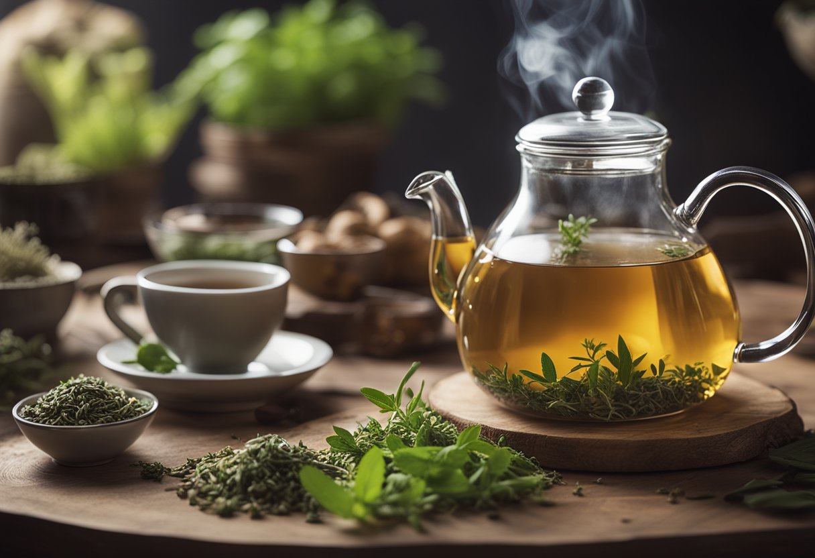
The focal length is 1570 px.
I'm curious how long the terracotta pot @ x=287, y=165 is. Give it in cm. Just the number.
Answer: 17.8
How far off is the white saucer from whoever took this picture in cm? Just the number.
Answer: 90.6
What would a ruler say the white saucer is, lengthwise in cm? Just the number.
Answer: 13.3
